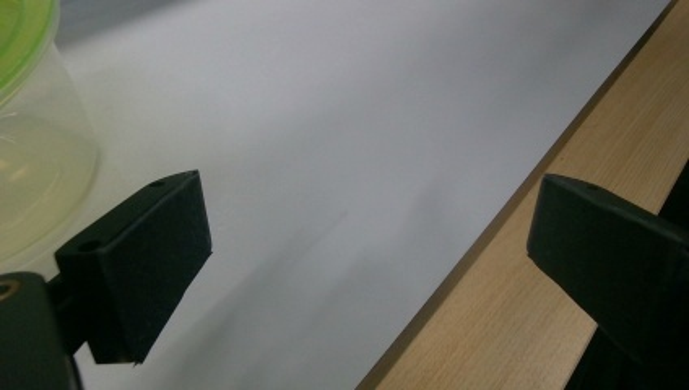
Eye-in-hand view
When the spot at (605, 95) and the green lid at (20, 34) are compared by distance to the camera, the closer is the green lid at (20, 34).
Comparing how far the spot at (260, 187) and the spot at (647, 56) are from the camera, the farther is the spot at (647, 56).
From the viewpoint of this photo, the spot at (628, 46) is 23 cm away.
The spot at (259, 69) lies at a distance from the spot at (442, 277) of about 14 cm.
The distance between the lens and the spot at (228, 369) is 11 cm.
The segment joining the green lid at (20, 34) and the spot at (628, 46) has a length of 31 cm.
